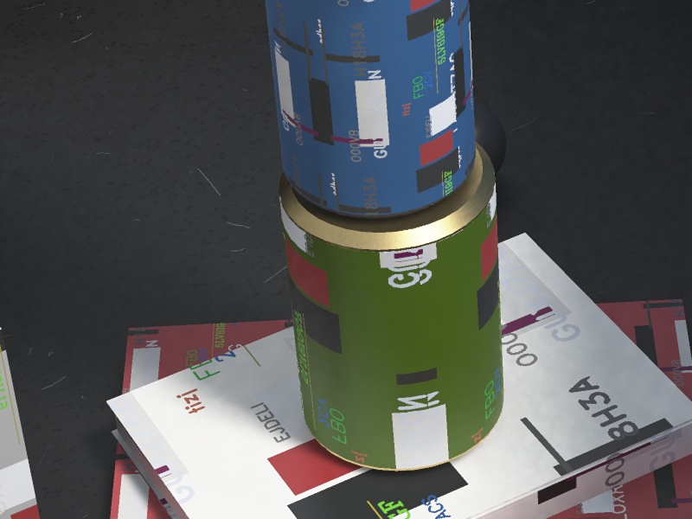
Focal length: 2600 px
From the lens, the can near [398, 325] is about 34.7 in away.
The distance between the lens and point [485, 183] is 34.7 in.
The estimated depth of point [478, 114] from the camera is 42.3 in.
The distance from the camera to point [35, 460] comes out to 38.8 in.
Point [542, 144] is at a depth of 44.0 in.
The estimated depth of point [334, 438] from the camera is 36.5 in.
In this image, the depth of point [278, 1] is roughly 32.5 in.
